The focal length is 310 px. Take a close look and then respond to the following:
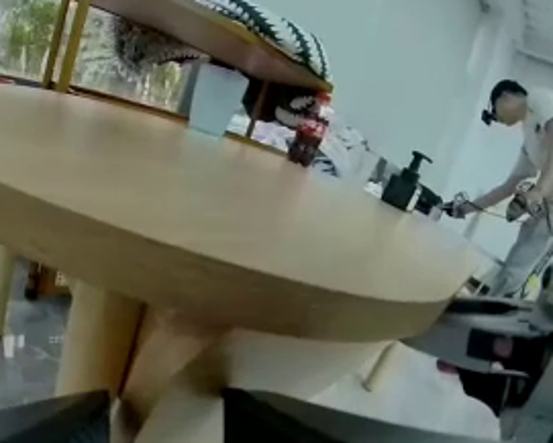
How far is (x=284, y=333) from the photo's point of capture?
7.2 centimetres

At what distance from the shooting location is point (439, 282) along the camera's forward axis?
14.6 cm

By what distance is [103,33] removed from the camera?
820mm

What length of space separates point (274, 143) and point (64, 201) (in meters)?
1.31

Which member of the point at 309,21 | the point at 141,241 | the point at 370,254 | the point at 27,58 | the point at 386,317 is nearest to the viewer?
the point at 141,241

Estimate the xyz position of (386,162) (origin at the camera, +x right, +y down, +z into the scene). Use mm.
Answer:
(820, -432, 2367)

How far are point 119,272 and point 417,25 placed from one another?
249.8 centimetres

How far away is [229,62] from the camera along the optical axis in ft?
2.90

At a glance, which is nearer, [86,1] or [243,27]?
[86,1]

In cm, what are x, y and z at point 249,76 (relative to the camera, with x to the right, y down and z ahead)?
(-6.9, -49.1, 101.8)

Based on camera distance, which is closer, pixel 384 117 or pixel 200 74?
pixel 200 74

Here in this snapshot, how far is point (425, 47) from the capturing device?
6.948 feet

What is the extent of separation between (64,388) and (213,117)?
16.26 inches

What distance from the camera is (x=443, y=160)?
299.7cm

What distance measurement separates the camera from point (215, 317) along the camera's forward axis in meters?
0.07

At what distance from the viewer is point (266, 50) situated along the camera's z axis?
64.2 centimetres

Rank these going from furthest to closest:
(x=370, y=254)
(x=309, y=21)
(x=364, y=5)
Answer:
(x=364, y=5), (x=309, y=21), (x=370, y=254)

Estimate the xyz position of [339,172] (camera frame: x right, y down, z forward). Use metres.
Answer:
(0.314, -0.240, 1.587)

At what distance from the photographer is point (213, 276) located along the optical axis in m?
0.06

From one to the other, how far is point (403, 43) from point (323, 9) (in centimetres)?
81.5

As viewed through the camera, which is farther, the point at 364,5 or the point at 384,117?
the point at 384,117

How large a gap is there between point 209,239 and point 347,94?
6.034 ft

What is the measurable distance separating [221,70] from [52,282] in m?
0.57
